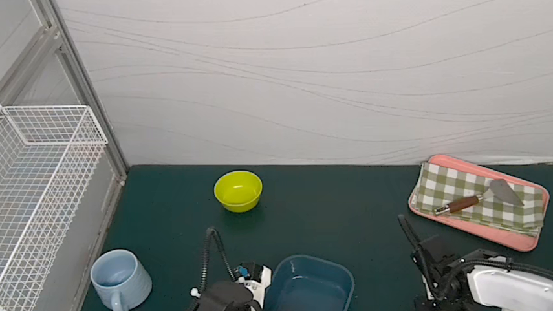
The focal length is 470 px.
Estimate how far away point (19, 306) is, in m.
0.596
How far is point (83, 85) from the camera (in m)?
1.043
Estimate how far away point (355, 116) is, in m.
1.174
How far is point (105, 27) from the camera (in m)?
0.976
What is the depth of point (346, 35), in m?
0.991
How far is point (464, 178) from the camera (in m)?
1.196
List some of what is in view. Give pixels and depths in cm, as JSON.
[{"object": "spatula with wooden handle", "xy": [498, 189], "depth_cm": 118.1}, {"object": "pink tray", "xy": [528, 243], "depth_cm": 107.3}, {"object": "yellow-green plastic bowl", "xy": [237, 191], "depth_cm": 114.6}, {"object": "green checkered cloth", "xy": [434, 187], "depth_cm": 119.0}]
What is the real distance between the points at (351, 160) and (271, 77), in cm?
28.9
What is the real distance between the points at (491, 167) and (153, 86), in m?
0.864
